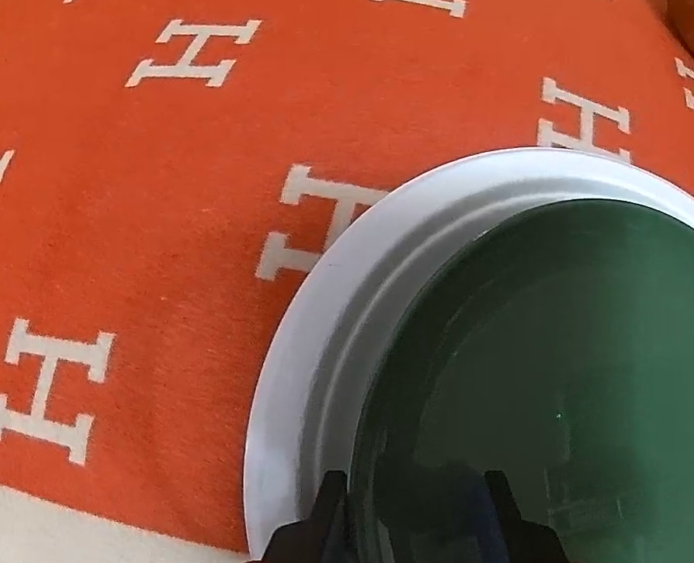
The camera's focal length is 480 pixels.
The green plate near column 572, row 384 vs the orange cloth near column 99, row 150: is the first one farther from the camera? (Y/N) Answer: N
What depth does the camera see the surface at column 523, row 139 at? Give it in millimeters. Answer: About 180 millimeters
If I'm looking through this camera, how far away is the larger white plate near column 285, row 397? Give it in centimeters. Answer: About 12 centimeters
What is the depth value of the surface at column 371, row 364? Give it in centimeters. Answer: About 13 centimeters
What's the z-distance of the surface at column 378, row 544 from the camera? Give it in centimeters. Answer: About 11 centimeters
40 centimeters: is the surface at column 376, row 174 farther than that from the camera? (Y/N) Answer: N
